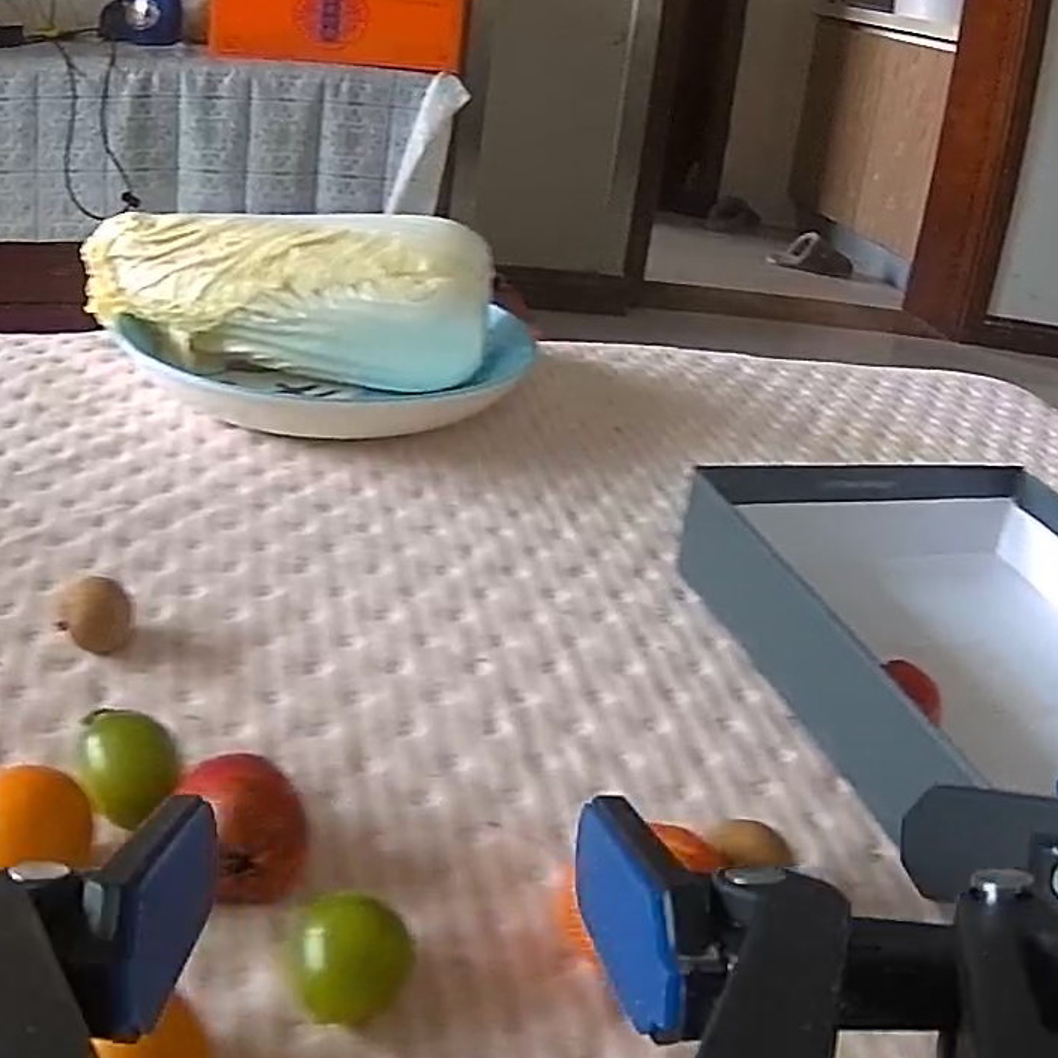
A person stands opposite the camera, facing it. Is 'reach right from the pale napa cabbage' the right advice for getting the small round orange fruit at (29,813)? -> Yes.
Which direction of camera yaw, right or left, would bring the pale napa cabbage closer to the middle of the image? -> Left.
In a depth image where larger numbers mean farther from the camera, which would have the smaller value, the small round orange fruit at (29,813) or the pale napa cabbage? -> The small round orange fruit.
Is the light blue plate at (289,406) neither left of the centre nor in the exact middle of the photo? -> No.
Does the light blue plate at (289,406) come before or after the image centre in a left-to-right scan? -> Before.
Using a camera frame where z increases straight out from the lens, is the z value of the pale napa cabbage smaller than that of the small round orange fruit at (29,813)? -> No.
